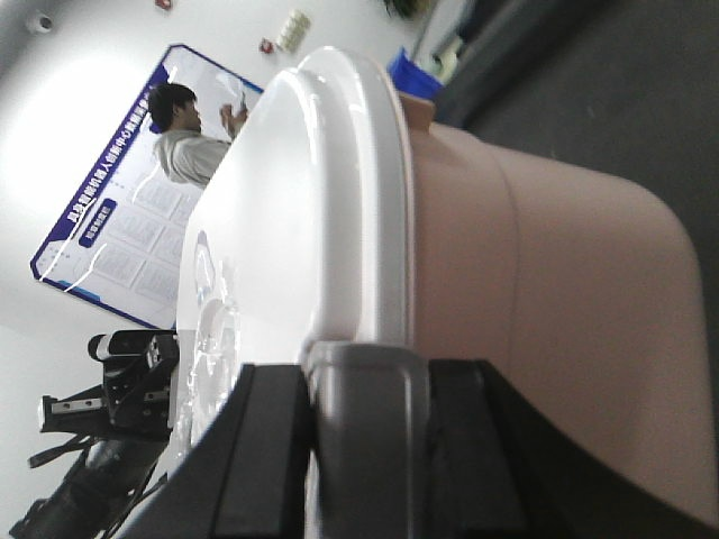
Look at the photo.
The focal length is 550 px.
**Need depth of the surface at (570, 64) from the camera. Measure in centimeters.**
Approximately 72 centimeters.

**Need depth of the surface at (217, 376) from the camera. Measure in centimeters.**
Approximately 20 centimeters.

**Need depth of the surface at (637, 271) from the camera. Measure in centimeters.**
Approximately 17 centimeters.

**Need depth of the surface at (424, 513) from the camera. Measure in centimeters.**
Approximately 10 centimeters.

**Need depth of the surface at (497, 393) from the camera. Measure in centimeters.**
Approximately 9 centimeters.

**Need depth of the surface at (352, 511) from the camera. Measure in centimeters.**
Approximately 10 centimeters.

